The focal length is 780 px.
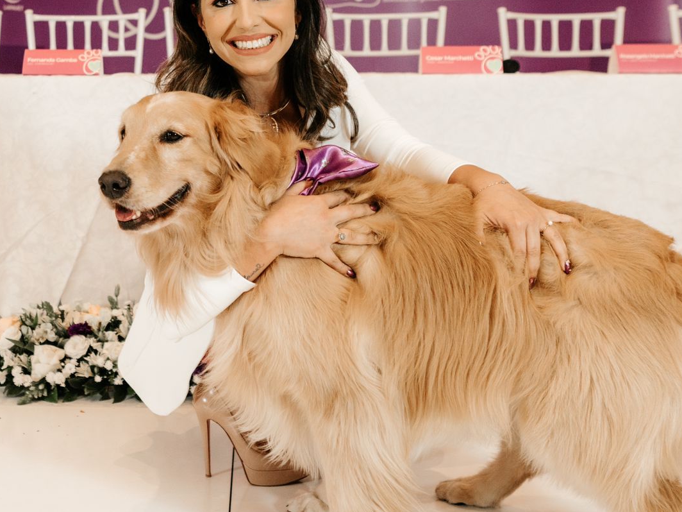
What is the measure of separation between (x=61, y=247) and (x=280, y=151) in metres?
1.49

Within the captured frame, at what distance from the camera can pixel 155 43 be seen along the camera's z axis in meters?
7.46

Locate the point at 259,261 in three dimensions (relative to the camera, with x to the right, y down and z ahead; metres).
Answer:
(-0.16, 0.01, 1.53)

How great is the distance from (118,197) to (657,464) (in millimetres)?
1103

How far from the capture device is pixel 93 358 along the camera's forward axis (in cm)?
258

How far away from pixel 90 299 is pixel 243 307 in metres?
1.51

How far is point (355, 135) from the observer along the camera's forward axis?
2122mm

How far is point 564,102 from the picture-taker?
8.84 ft

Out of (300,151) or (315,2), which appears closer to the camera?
(300,151)

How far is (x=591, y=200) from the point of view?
2689 millimetres

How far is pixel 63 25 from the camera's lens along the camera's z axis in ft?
24.8

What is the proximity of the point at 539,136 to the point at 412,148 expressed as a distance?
869 millimetres

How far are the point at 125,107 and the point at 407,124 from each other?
0.99 meters

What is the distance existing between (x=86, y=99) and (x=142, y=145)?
1404 millimetres

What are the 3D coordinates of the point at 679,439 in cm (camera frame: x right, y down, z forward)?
(62, 34, 143)

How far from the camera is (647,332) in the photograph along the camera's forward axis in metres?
1.43

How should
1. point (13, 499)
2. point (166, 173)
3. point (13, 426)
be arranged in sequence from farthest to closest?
1. point (13, 426)
2. point (13, 499)
3. point (166, 173)

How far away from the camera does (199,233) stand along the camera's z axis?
1.55m

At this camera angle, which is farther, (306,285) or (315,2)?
(315,2)

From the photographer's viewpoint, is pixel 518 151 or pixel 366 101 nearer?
pixel 366 101

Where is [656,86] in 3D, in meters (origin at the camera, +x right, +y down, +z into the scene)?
(1.08, -0.58, 2.66)

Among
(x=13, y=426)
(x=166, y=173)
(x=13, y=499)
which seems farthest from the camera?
(x=13, y=426)

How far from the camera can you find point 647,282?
57.3 inches
